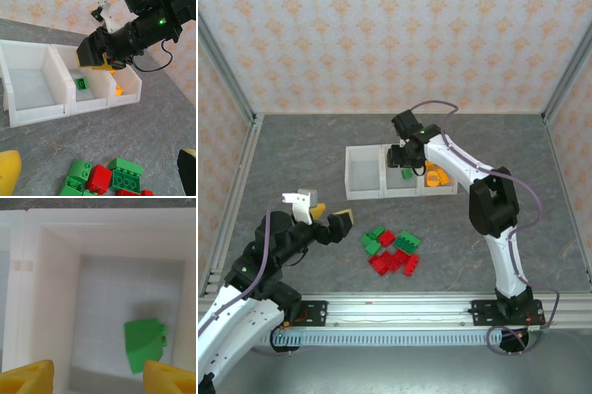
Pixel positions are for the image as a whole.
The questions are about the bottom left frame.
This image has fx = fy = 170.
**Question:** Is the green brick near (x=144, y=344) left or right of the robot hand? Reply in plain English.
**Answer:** Right!

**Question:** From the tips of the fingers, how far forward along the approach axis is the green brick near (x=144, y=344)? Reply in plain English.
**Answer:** 4.1 centimeters from the fingertips.

